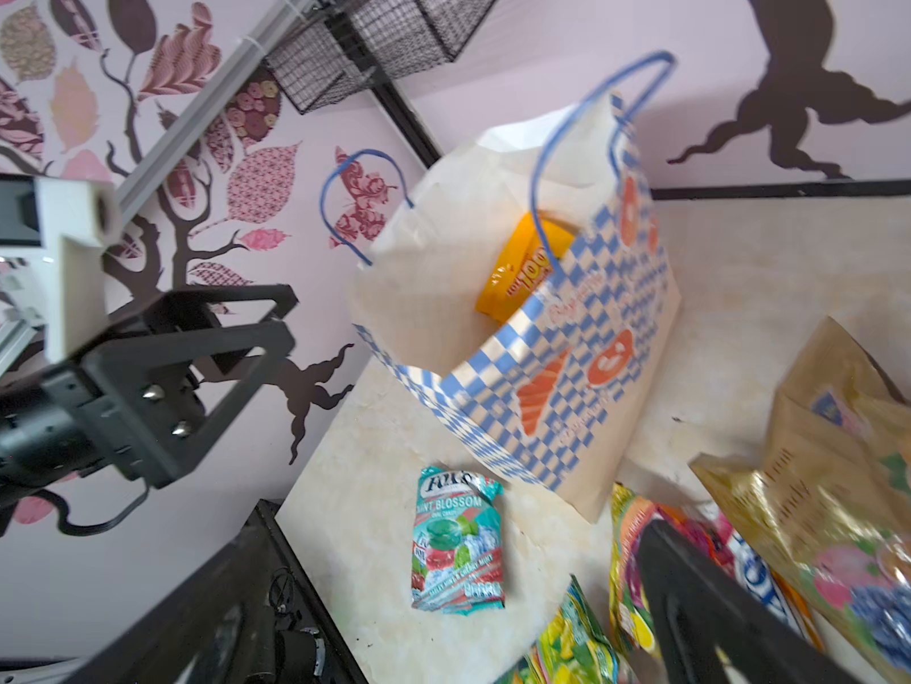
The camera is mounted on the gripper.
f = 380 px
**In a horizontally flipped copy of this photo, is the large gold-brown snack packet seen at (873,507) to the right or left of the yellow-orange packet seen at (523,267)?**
left

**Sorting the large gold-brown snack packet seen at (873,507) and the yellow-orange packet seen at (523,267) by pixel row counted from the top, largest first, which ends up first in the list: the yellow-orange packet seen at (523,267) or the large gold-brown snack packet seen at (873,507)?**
the large gold-brown snack packet

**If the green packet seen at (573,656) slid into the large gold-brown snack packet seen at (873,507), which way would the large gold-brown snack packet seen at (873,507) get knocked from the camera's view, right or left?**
right

